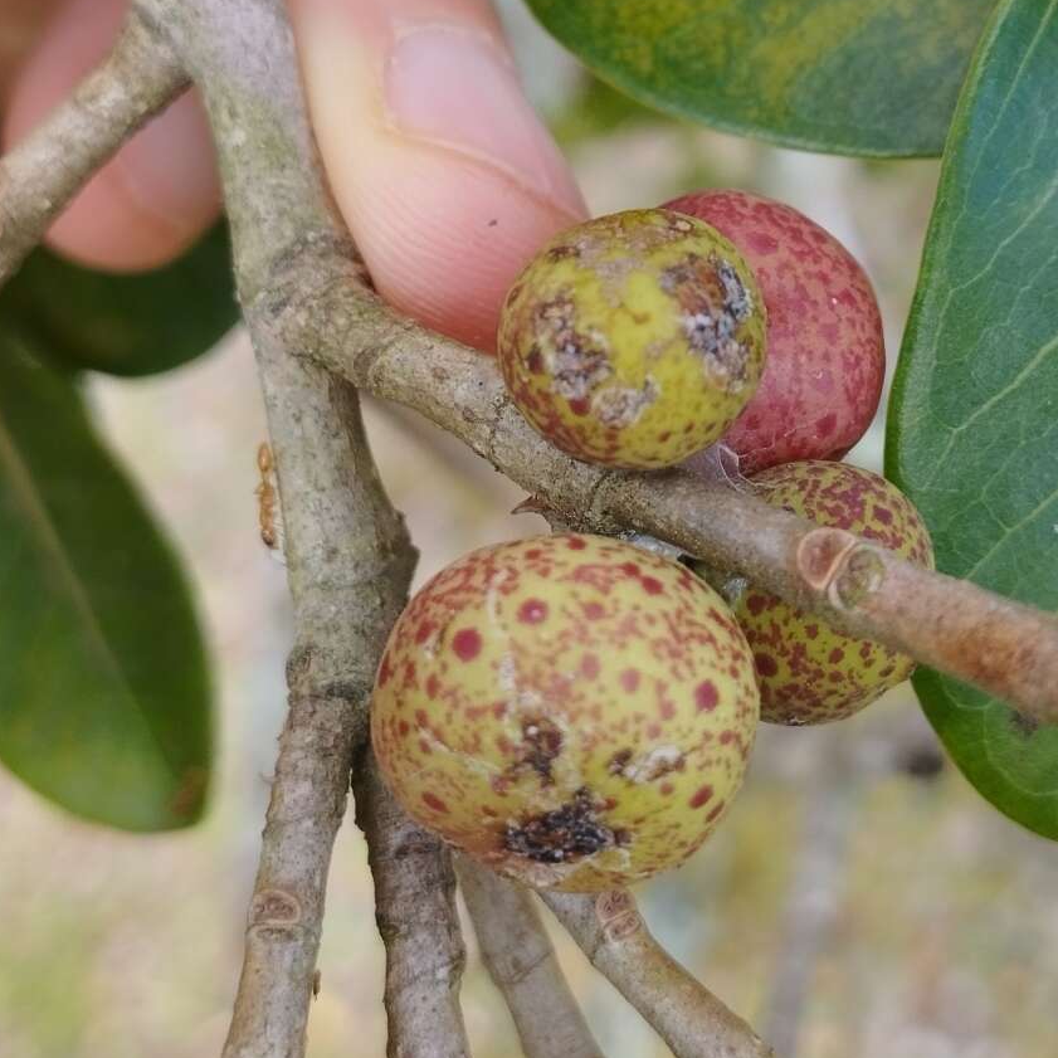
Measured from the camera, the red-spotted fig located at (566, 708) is 10 centimetres away.
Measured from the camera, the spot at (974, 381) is 13 centimetres away.
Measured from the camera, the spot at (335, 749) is 12 centimetres away.
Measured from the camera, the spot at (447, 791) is 11 centimetres away.
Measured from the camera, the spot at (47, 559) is 19 centimetres away.
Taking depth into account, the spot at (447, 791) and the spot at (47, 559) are 9 centimetres apart.
